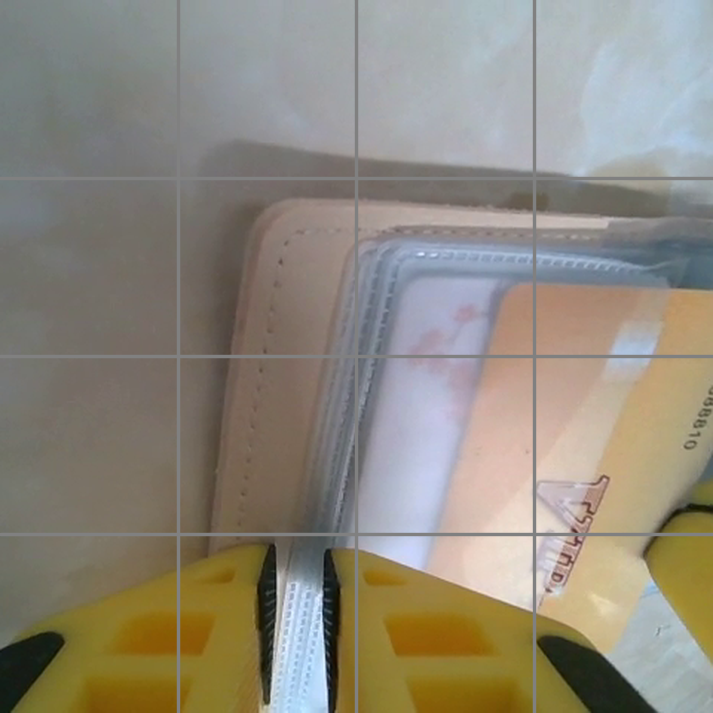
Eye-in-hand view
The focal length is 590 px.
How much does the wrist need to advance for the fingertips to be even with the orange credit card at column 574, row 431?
Close to 1.3cm.
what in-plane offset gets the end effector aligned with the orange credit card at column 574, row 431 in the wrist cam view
I'd say 4.5cm to the right and 1.9cm up.
